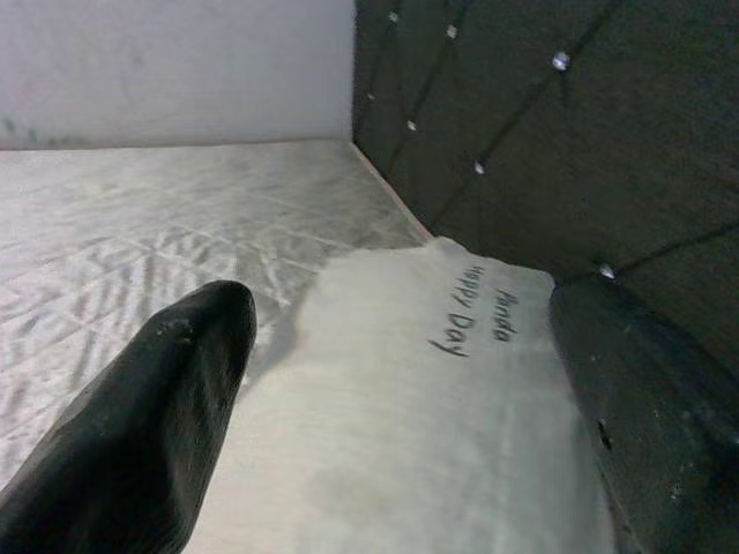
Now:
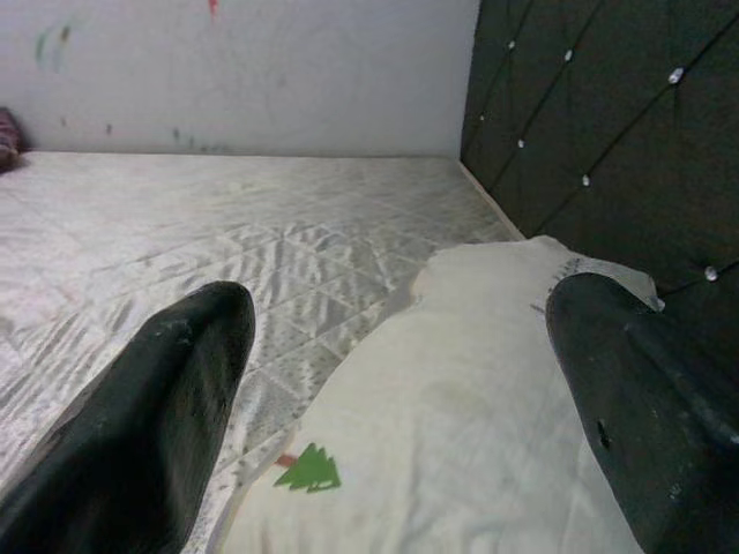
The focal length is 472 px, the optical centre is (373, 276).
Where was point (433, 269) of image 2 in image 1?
[322, 291]
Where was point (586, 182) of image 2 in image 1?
[480, 171]
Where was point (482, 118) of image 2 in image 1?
[370, 96]
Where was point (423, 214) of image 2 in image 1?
[315, 207]
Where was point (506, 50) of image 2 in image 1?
[388, 22]
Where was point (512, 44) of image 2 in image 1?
[393, 16]
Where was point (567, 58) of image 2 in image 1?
[451, 35]
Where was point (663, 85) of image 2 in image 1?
[549, 71]
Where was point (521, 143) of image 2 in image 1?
[412, 125]
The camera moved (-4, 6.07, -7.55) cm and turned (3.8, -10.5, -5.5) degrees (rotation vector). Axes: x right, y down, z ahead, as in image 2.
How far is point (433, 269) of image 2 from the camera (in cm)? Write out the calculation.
Same point in image 1: (322, 291)
Lens distortion: small
Without the rotation = (322, 291) rotated by (-3.8, 10.5, 5.5) degrees = (406, 322)
Disparity in y = 322 - 269 = 53 px
Pixels from centre = 322 - 276 = 46 px
Depth = (focal length * move down - pixels from centre * move ahead) / disparity = (472 * 6.07 - 46 * (-7.55)) / 53 = (2865.04 - (-347.3)) / 53 = 3212.34 / 53 = 60.6 cm
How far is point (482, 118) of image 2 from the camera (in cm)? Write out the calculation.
Same point in image 1: (370, 96)
Lens distortion: small
Without the rotation = (370, 96) rotated by (-3.8, 10.5, 5.5) degrees = (472, 133)
Disparity in y = 133 - 118 = 15 px
Pixels from centre = 133 - 276 = -143 px
Depth = (focal length * move down - pixels from centre * move ahead) / disparity = (472 * 6.07 - (-143) * (-7.55)) / 15 = (2865.04 - 1079.65) / 15 = 1785.39 / 15 = 119.0 cm
